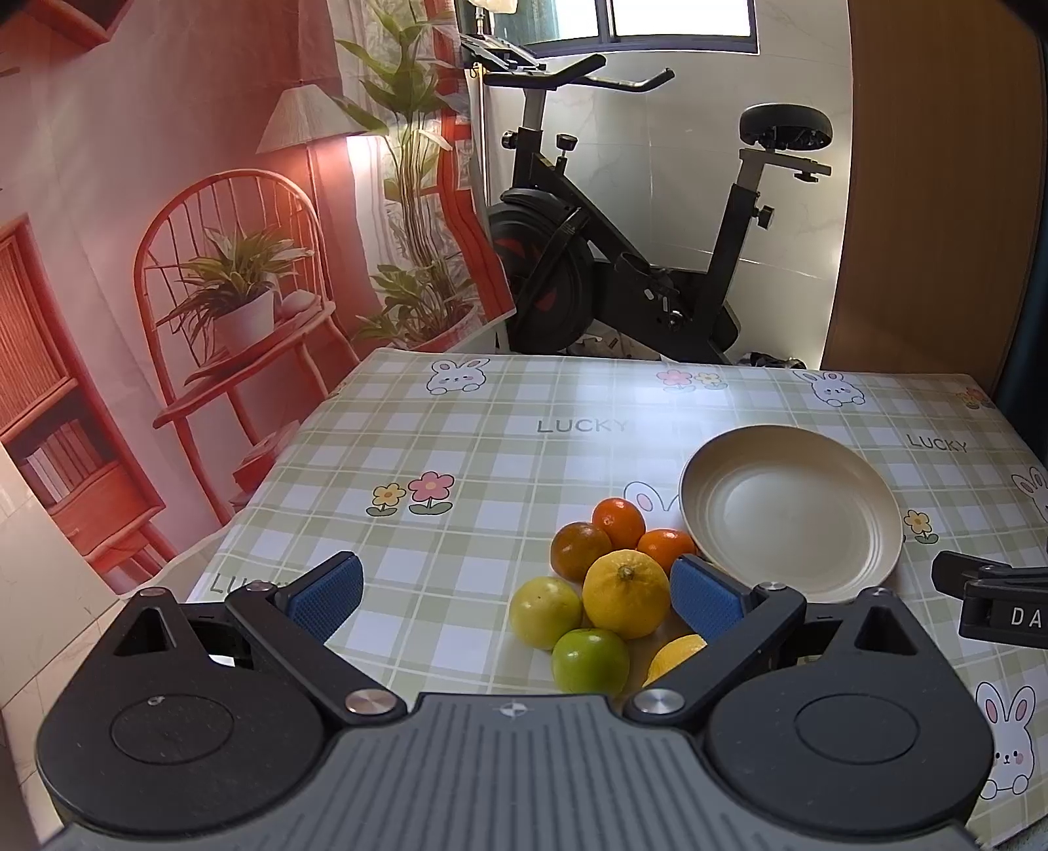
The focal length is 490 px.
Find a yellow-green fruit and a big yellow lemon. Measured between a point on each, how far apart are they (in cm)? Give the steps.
Yellow-green fruit: at (545, 612), depth ≈ 27.5 cm
Big yellow lemon: at (625, 592), depth ≈ 25.8 cm
Offset across the image ≈ 4.6 cm
Depth offset = 27.5 - 25.8 = 1.7 cm
Straight-line distance = √(offset across the image² + depth offset²) = √(4.6² + 1.7²) = 4.9 cm
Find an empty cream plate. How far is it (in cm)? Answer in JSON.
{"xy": [786, 511], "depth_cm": 35.0}
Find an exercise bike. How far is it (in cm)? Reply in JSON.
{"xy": [623, 261], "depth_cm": 93.1}
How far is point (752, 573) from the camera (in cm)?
31.1
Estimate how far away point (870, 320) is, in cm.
57.6
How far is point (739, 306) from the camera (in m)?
1.251
